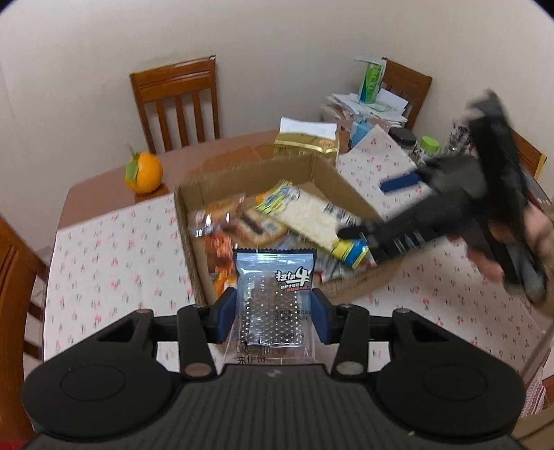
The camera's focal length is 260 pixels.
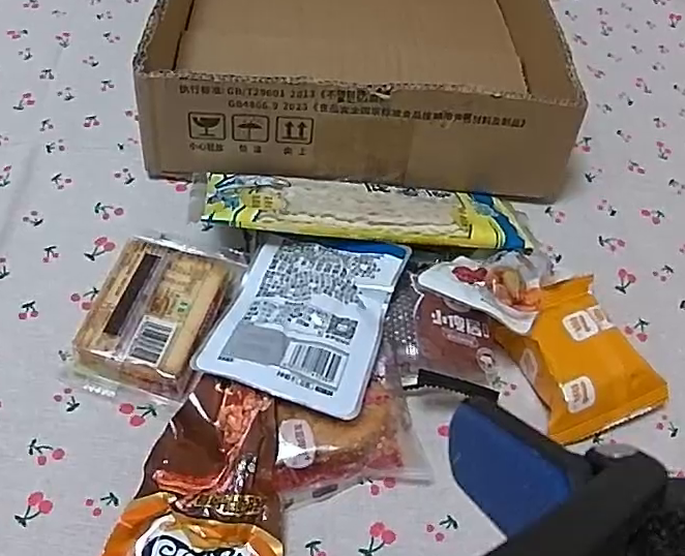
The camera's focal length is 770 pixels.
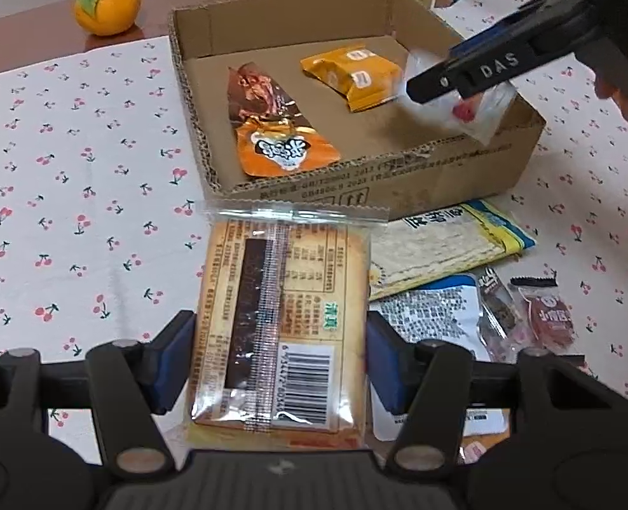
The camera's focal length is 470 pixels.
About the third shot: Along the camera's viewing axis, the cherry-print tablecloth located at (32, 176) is 35.0 cm out.
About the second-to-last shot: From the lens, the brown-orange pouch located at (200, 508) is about 31.1 cm away.
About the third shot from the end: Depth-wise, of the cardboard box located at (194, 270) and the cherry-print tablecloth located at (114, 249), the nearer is the cardboard box.
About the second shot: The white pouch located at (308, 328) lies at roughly 36.2 cm from the camera.
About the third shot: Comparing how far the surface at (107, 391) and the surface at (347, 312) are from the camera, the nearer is the surface at (107, 391).
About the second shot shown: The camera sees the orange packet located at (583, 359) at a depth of 36.9 cm.
